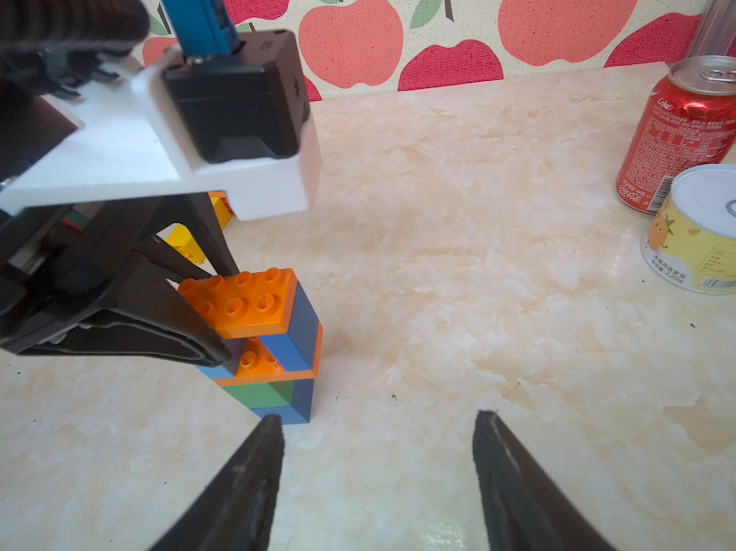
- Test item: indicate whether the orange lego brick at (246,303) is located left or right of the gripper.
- Left
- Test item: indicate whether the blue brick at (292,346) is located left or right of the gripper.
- Left
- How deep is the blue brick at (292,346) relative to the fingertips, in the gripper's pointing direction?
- About 6.9 centimetres
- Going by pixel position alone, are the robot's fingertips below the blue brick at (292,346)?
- Yes
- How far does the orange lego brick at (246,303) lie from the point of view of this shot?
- About 16.5 centimetres
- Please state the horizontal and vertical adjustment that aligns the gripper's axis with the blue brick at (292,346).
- Left: 4.4 centimetres, down: 3.2 centimetres
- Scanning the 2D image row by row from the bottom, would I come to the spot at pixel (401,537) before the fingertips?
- Yes
